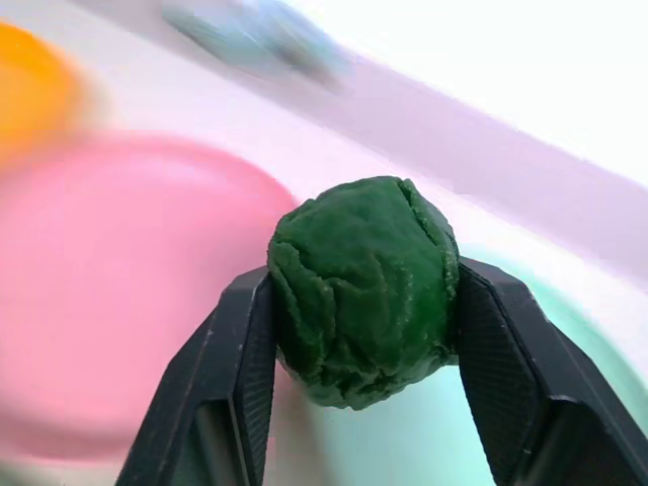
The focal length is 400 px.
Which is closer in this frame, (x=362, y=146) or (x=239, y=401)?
(x=239, y=401)

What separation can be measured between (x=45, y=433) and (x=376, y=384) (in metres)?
0.146

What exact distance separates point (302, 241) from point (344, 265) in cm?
1.1

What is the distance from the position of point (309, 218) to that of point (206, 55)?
403 millimetres

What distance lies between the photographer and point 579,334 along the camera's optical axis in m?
0.249

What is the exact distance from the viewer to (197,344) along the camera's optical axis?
0.067 m

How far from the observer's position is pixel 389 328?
0.244 feet

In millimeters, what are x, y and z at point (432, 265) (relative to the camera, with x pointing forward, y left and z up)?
(80, -23, -5)

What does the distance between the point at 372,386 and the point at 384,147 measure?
331mm

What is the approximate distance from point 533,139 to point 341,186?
0.503 metres

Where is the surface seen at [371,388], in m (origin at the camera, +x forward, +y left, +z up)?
(0.084, -0.011, -0.031)

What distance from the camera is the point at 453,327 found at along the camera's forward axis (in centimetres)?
8.3

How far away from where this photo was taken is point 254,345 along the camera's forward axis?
0.070 m

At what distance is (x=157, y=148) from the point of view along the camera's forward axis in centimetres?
27.6

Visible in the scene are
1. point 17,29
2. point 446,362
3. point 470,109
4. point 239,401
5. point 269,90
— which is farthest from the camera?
point 470,109

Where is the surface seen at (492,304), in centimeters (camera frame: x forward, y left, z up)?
(7.0, -3.1, -1.1)

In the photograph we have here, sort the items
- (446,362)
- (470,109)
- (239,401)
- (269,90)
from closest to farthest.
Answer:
(239,401) < (446,362) < (269,90) < (470,109)

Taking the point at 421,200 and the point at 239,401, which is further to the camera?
the point at 421,200

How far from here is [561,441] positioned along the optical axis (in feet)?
0.197

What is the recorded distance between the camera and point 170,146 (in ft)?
0.913

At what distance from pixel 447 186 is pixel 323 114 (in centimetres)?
14.2

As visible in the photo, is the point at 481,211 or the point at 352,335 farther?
the point at 481,211

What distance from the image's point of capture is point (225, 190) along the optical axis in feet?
0.905
